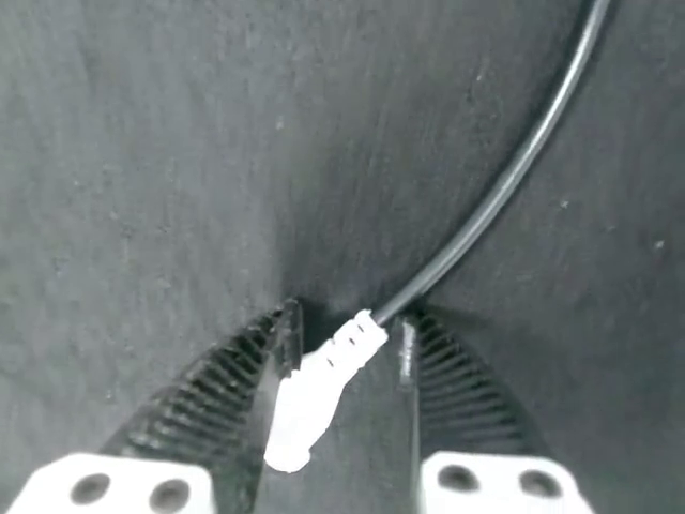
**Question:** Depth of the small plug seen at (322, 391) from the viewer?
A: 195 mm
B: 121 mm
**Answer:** B

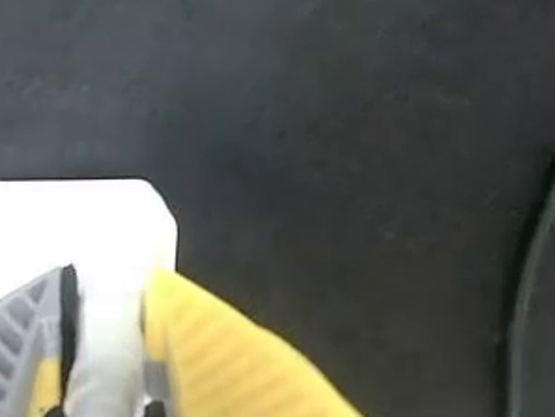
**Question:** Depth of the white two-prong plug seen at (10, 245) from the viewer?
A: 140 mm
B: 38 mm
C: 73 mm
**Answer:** A

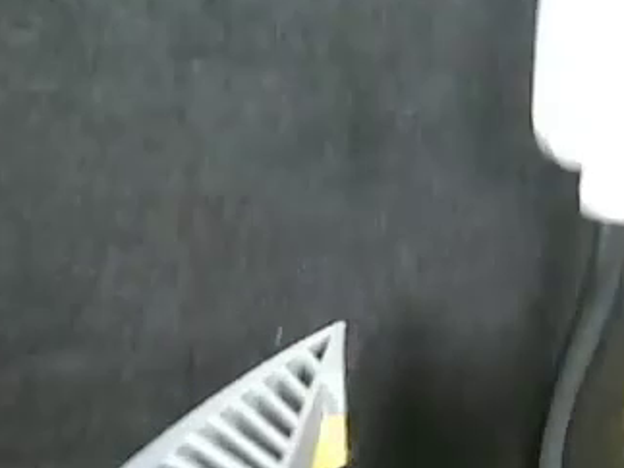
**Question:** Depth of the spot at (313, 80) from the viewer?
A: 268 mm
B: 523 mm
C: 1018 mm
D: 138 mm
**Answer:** D

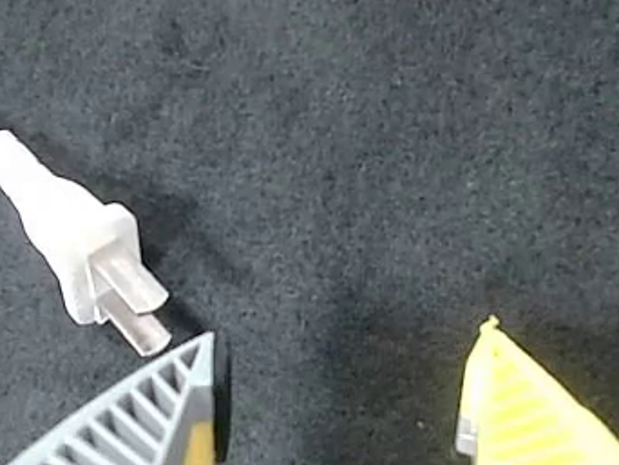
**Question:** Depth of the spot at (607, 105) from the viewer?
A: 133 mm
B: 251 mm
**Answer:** A

